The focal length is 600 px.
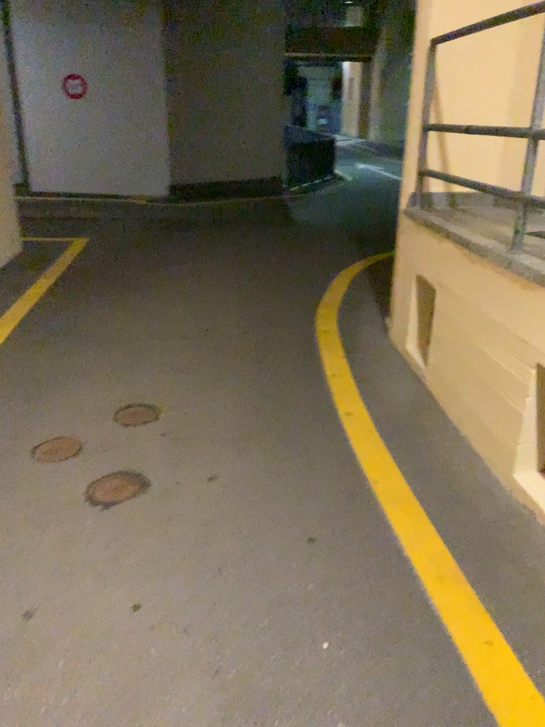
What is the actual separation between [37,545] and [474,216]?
8.77ft

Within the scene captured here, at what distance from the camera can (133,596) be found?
1.94m

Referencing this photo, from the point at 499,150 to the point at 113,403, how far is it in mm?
2581

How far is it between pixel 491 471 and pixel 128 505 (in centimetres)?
153

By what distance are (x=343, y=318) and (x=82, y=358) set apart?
1.92 m

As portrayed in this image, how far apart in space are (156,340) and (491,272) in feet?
7.58

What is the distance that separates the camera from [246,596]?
1950 millimetres

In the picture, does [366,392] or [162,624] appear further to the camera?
[366,392]

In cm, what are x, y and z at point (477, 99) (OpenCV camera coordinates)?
(125, -155, 366)

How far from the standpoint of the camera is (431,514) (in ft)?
7.75

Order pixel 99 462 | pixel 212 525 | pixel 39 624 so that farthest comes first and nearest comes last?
pixel 99 462 > pixel 212 525 > pixel 39 624

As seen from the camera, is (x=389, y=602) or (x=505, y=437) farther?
(x=505, y=437)

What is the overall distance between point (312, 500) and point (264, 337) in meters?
1.88

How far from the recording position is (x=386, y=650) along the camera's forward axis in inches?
68.9

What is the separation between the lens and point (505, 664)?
5.61ft

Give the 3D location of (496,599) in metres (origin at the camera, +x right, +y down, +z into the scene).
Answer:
(0.72, 0.78, 1.94)

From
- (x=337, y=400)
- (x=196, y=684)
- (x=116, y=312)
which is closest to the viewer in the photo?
(x=196, y=684)

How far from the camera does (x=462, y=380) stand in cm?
298

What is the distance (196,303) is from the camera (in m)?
4.86

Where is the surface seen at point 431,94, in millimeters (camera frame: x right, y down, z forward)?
(940, -1536, 3545)

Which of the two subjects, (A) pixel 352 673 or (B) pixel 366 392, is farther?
(B) pixel 366 392

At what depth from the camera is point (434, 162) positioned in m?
3.79

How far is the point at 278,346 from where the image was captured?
13.2 ft
